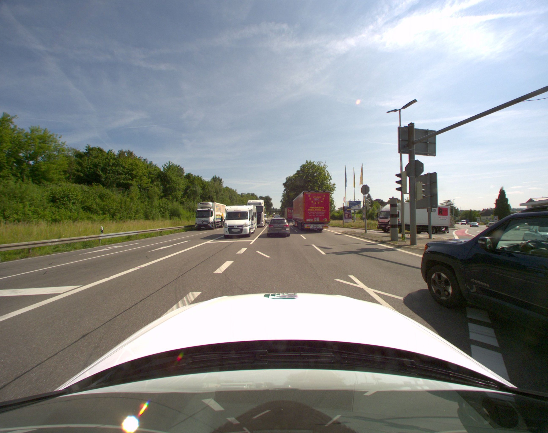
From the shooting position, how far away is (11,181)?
23.4 m

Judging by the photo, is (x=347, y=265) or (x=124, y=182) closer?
(x=347, y=265)

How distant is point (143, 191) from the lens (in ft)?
144

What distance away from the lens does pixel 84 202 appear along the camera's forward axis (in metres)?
29.8

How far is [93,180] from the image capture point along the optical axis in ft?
122

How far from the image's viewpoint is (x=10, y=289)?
16.7ft

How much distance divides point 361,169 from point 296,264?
38.5 meters

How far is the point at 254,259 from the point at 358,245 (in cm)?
635

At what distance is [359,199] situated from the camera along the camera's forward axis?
41.6 meters

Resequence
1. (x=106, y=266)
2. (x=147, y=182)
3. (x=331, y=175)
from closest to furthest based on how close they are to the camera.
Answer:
(x=106, y=266), (x=147, y=182), (x=331, y=175)

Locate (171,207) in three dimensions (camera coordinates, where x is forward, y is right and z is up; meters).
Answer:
(47.49, -24.70, 1.74)

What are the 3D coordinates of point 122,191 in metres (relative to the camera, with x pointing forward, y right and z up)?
(40.53, -30.77, 4.68)

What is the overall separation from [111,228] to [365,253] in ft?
73.7

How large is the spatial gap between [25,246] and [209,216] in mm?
18876

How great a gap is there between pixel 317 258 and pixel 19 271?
34.2ft

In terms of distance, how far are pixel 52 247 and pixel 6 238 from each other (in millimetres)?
2610

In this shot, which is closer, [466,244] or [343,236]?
[466,244]

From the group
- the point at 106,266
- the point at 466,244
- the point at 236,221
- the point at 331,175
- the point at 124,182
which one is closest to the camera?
the point at 466,244

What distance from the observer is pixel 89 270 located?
6.77 m

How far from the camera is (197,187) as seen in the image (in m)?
48.0

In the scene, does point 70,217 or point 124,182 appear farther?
point 124,182

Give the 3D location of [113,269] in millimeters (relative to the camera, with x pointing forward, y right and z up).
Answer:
(6854, -5493, -1770)

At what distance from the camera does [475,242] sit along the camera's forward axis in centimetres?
340
